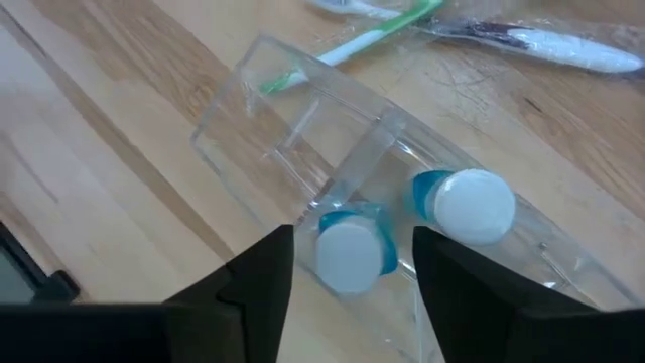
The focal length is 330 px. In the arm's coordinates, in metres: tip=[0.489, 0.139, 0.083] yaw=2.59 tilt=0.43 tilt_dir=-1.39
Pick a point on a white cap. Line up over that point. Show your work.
White cap: pixel (348, 243)
Going straight down, the gripper lands at: (354, 239)
Offset right in the picture ≈ -0.001 m
Offset up in the picture ≈ -0.001 m
Picture right, in the arm's axes = (cos(yaw), sin(yaw)) = (cos(2.59), sin(2.59)) = (-0.852, 0.524)
Picture up, in the arm's axes = (-sin(yaw), cos(yaw)) = (-0.524, -0.852)
Move = offset right * picture right + offset up * picture up = -0.001 * (-0.852, 0.524) + (-0.001) * (-0.524, -0.852) = (0.001, 0.000) m
Target = tip + move = (0.489, 0.139) + (0.001, 0.000) = (0.490, 0.139) m
Length of the move = sqrt(0.001^2 + 0.000^2) = 0.001 m
Lined up already (within 0.02 m)? 0.001 < 0.02, so yes
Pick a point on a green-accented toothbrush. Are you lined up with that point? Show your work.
Green-accented toothbrush: pixel (337, 55)
Going straight down, the gripper lands at: (354, 239)
Offset right in the picture ≈ -0.029 m
Offset up in the picture ≈ 0.090 m
Picture right, in the arm's axes = (cos(yaw), sin(yaw)) = (cos(2.59), sin(2.59)) = (-0.852, 0.524)
Picture up, in the arm's axes = (-sin(yaw), cos(yaw)) = (-0.524, -0.852)
Move = offset right * picture right + offset up * picture up = -0.029 * (-0.852, 0.524) + 0.090 * (-0.524, -0.852) = (-0.022, -0.092) m
Target = tip + move = (0.489, 0.139) + (-0.022, -0.092) = (0.467, 0.047) m
Length of the move = sqrt((-0.022)^2 + (-0.092)^2) = 0.095 m
Lined up (within 0.02 m)? 0.095 >= 0.02, so no
